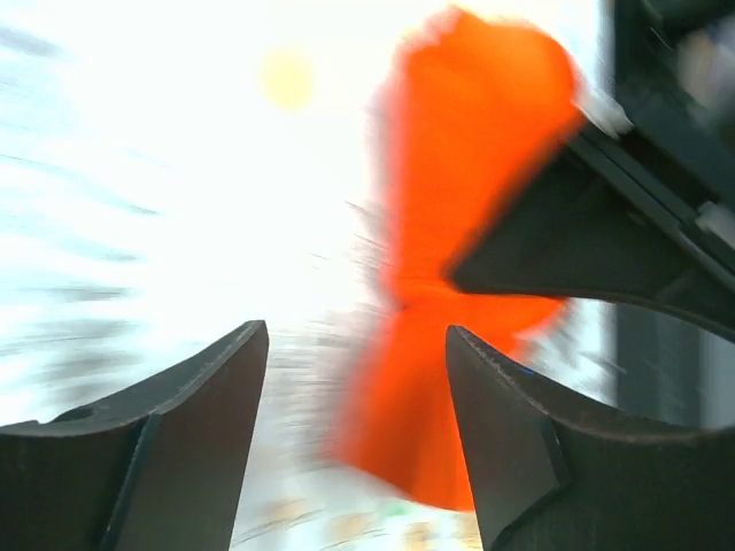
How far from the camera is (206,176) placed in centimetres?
18.5

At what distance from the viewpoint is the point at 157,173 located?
0.18 meters

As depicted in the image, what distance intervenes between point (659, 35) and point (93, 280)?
1.353ft

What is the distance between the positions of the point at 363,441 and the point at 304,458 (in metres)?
0.03

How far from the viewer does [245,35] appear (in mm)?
195

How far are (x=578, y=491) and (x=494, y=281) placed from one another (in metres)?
0.13

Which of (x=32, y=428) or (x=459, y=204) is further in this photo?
(x=459, y=204)

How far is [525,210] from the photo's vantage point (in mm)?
172

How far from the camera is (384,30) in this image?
230 mm

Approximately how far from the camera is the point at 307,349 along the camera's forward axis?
0.664 feet

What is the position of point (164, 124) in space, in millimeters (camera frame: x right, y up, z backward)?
(-77, 62, -178)

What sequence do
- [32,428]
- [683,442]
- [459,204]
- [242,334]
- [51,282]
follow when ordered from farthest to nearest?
[459,204] > [51,282] > [242,334] > [32,428] > [683,442]

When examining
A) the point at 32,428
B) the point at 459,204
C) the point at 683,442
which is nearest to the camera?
the point at 683,442

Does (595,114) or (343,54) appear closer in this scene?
(595,114)

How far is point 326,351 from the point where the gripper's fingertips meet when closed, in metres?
0.06

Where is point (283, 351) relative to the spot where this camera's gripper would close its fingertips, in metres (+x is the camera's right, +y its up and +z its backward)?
(-0.032, -0.014, -0.048)

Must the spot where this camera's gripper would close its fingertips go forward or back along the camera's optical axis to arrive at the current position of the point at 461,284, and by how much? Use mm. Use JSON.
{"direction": "forward", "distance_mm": 45}

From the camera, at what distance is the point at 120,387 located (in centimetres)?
16.7

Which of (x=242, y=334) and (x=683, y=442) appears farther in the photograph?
(x=242, y=334)

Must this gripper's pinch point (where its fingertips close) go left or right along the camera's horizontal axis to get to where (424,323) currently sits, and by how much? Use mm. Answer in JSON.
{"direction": "right", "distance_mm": 33}

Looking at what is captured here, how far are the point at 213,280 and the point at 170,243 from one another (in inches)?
0.86

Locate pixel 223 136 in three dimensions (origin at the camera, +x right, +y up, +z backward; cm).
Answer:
(-5.7, 6.0, -18.9)

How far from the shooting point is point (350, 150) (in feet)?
0.71

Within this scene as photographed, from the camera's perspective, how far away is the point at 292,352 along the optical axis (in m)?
0.20

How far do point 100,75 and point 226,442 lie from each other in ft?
0.48

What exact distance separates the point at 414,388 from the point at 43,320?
150 mm

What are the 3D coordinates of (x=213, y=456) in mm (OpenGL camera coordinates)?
(-32, -39, -99)
